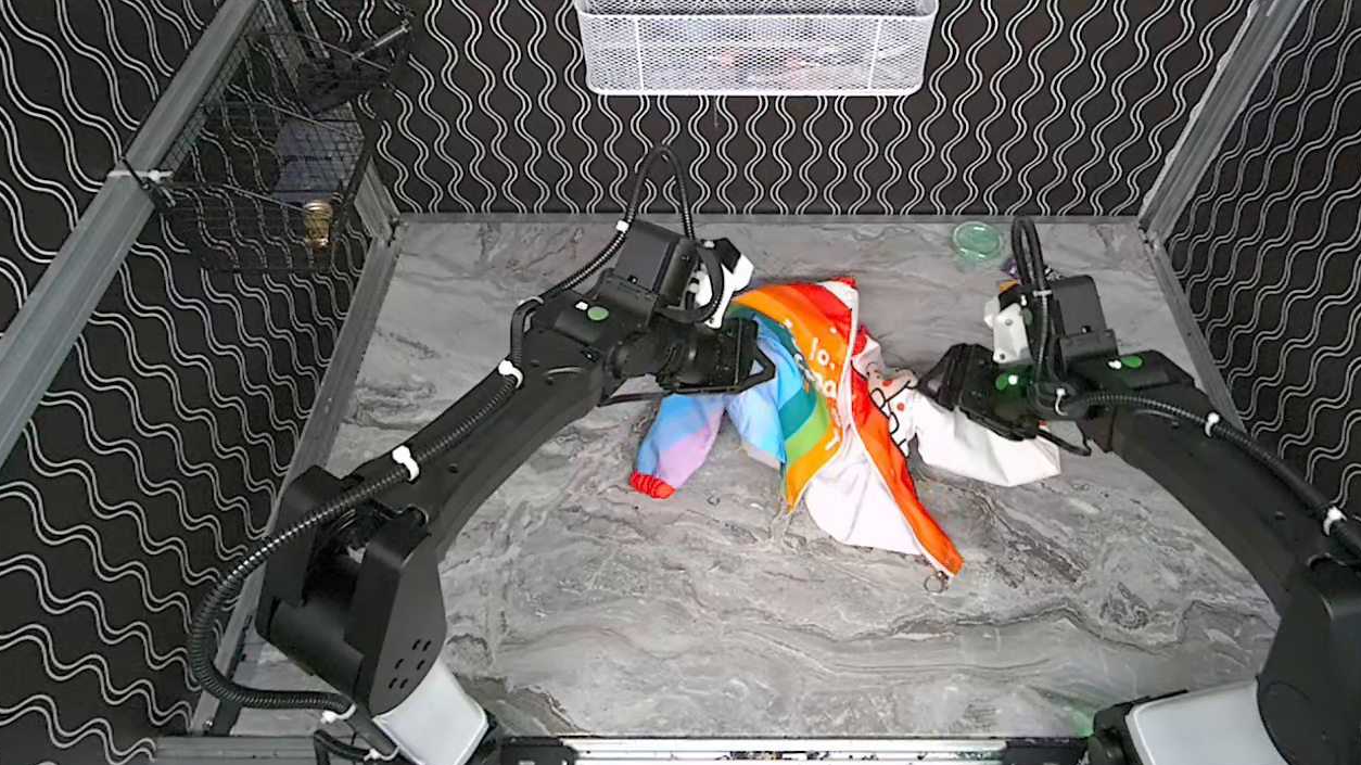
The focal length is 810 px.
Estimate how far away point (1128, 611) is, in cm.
86.3
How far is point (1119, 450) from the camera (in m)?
0.609
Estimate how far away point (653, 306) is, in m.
0.652
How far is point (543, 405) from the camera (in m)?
0.544
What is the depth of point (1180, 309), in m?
1.187
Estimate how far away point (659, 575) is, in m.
0.887
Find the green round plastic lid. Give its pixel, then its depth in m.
(975, 238), 1.182 m
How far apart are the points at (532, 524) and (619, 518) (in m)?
0.099
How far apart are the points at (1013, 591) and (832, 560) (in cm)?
19.6
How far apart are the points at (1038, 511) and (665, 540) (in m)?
0.429
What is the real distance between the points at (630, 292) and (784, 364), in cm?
23.9
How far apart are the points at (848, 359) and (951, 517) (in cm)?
21.6
